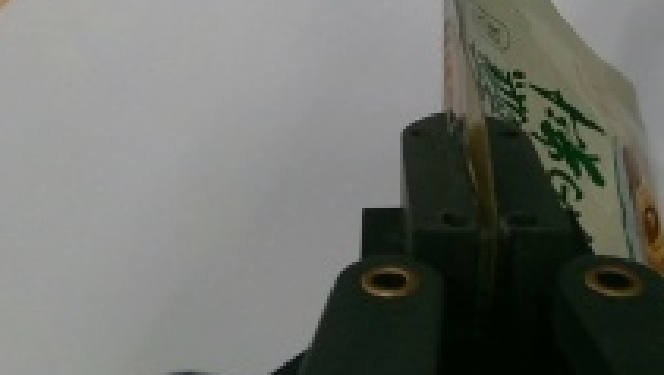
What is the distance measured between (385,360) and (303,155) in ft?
0.738

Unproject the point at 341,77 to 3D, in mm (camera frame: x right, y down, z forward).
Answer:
(5, -50, 304)

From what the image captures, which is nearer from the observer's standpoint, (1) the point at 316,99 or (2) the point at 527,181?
(2) the point at 527,181

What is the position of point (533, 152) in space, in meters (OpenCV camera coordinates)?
(0.032, -0.005, 0.105)

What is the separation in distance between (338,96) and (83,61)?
142 millimetres

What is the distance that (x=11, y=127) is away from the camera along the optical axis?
0.341 meters

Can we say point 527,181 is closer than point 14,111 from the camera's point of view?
Yes

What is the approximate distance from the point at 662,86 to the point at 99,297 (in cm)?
23.6

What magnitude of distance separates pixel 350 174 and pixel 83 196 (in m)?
0.119

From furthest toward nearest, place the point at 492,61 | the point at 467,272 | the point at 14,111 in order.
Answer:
1. the point at 14,111
2. the point at 492,61
3. the point at 467,272

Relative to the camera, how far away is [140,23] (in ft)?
1.174

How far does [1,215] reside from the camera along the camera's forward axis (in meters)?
0.312

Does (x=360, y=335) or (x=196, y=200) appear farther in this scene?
(x=196, y=200)

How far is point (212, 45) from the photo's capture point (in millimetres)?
336

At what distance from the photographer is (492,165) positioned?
0.323 ft

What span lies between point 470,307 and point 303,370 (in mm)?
28

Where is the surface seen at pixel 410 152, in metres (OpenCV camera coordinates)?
(0.013, -0.006, 0.108)

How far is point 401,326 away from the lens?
69mm

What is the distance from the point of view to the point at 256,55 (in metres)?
0.325

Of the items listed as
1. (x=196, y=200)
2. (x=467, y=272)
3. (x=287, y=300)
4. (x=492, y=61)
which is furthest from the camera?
(x=196, y=200)

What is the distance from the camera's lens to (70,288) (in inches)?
11.11

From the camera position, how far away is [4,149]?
1.093 ft

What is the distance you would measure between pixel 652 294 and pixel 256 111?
0.248 metres
